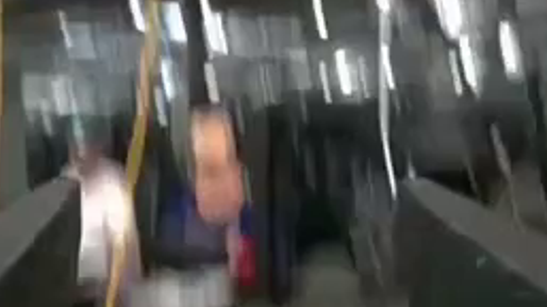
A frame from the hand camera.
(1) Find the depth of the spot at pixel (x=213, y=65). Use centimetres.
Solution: 295.1 centimetres, roughly.
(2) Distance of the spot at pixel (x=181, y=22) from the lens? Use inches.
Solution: 116.7 inches.
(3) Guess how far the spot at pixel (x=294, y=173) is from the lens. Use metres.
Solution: 2.921 metres from the camera.
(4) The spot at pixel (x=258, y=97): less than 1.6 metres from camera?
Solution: no
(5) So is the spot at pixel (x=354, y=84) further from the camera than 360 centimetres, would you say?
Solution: no
